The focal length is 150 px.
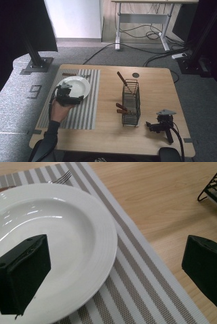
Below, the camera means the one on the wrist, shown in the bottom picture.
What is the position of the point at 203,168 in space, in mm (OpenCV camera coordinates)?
(239, -189, 371)

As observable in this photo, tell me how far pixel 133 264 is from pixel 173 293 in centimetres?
6.5

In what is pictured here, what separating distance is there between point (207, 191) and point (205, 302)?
210 millimetres

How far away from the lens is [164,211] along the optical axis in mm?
280

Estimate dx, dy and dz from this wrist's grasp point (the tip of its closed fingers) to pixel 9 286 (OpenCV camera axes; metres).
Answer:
(-0.050, 0.016, -0.051)

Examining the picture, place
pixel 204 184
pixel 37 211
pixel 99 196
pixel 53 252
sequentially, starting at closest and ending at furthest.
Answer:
pixel 53 252
pixel 37 211
pixel 99 196
pixel 204 184

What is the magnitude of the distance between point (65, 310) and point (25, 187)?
7.95 inches

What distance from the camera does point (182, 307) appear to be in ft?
0.620

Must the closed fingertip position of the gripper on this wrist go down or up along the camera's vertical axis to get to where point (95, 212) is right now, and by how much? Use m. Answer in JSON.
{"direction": "up", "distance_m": 0.049}

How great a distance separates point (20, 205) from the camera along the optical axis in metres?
0.225

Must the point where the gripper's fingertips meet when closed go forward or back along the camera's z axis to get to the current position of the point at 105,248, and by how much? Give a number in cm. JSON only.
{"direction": "forward", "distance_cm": 7.8}

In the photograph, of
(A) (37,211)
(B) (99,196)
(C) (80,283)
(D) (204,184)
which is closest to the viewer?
(C) (80,283)

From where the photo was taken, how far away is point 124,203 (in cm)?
28.4

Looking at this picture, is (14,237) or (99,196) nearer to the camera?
(14,237)

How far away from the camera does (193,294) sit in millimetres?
200

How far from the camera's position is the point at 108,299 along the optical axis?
188mm

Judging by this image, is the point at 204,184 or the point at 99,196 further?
the point at 204,184

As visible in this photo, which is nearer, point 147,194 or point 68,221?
point 68,221

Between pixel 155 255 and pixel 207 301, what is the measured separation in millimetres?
90

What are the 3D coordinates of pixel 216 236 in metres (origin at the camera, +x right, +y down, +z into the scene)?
(0.187, -0.011, 0.256)

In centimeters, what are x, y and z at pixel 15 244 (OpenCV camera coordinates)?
(-13.4, 0.2, 20.9)

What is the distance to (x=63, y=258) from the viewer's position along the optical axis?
206 millimetres

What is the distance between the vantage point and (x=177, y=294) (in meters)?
0.197

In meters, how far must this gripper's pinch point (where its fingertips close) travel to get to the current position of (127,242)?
0.125

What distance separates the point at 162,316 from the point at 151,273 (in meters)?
0.056

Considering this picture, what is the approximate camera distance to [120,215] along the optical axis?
10.42 inches

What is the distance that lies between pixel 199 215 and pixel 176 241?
0.085 metres
